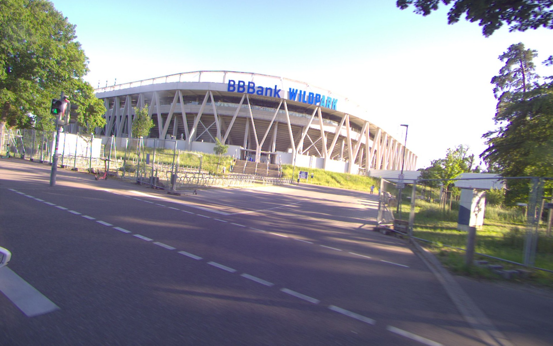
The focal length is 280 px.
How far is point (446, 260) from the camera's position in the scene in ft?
21.1

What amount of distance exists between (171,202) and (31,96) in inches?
1444

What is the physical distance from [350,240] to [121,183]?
46.7 ft

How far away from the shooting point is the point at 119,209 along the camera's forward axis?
812cm

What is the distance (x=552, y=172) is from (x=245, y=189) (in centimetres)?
1917

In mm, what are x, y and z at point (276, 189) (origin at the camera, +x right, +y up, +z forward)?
(-74, -849, 30248)

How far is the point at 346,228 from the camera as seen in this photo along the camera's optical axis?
35.3 ft

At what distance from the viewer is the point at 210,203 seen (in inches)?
518

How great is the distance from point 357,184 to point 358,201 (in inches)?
1635

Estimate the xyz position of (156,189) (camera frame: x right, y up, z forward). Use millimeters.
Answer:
(-6849, -444, 16019)

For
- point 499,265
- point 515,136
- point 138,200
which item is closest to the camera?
point 499,265

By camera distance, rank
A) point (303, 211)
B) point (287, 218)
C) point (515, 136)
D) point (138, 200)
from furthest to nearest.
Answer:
1. point (515, 136)
2. point (303, 211)
3. point (287, 218)
4. point (138, 200)

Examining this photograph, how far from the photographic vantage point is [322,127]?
259 feet

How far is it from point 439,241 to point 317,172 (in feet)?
204

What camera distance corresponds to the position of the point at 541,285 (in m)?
5.28

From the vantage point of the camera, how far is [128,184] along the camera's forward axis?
55.4 ft

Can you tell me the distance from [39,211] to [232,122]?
70.3 metres

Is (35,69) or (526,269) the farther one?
(35,69)

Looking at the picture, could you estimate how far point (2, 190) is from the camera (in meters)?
9.03

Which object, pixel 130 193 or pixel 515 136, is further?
pixel 515 136

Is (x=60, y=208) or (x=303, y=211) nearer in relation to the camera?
(x=60, y=208)

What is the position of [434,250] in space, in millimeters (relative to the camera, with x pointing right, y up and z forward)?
(4236, -1799, 7678)

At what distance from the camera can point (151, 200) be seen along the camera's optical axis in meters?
10.9
